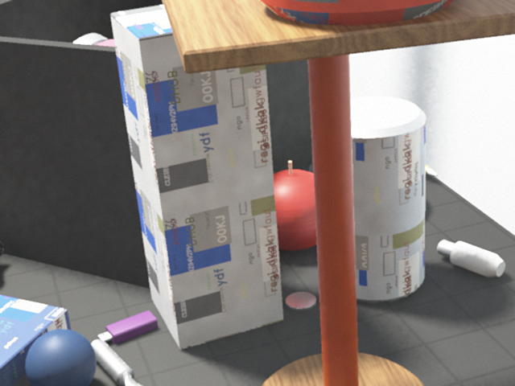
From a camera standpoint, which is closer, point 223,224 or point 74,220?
point 223,224

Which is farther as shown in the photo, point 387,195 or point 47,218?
point 47,218

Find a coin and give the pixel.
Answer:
(300, 301)

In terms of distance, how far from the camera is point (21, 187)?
63.0 centimetres

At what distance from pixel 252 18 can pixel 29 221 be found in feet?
1.200

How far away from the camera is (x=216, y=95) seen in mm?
483

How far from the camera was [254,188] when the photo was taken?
1.689 feet

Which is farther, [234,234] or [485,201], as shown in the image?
[485,201]

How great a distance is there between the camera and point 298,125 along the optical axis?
751 millimetres

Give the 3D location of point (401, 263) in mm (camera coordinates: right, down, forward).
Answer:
(91, 45, 557)

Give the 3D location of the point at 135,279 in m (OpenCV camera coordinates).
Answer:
(-0.085, 0.060, 0.612)

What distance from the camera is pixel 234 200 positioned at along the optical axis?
0.513 meters

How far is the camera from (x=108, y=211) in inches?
23.50

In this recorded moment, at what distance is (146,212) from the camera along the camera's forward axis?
0.544m

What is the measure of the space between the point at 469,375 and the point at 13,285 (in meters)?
0.324

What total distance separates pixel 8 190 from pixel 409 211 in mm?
292

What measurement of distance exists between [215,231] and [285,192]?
0.358ft

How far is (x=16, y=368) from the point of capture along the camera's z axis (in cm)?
50.4
